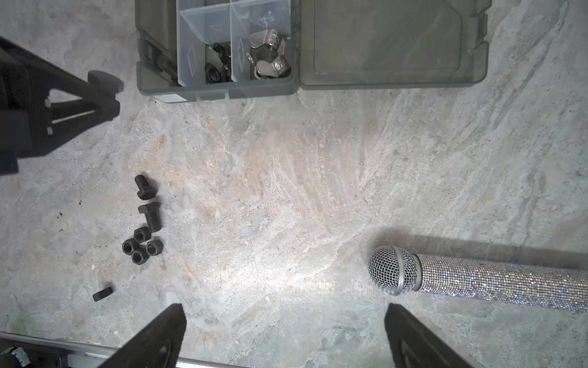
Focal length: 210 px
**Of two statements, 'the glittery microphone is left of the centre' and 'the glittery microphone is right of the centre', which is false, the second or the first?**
the first

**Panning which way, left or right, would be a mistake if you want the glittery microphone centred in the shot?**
left

